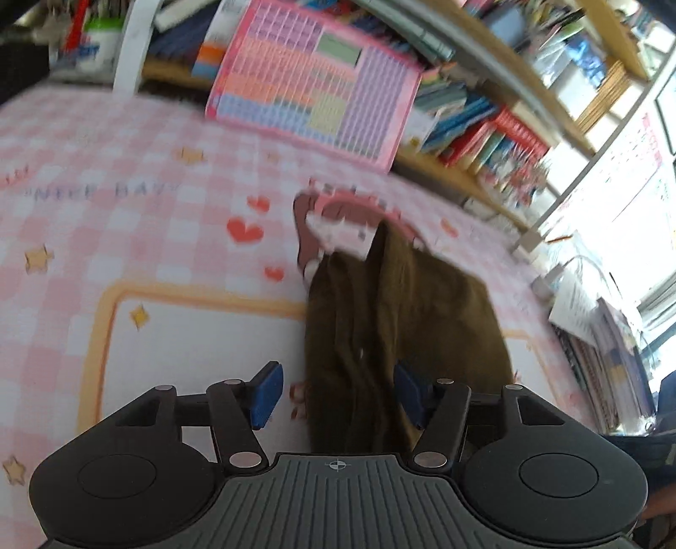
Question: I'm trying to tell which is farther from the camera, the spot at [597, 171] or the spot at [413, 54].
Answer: spot at [597, 171]

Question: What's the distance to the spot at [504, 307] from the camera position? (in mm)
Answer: 424

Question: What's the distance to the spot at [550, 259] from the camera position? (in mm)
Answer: 592

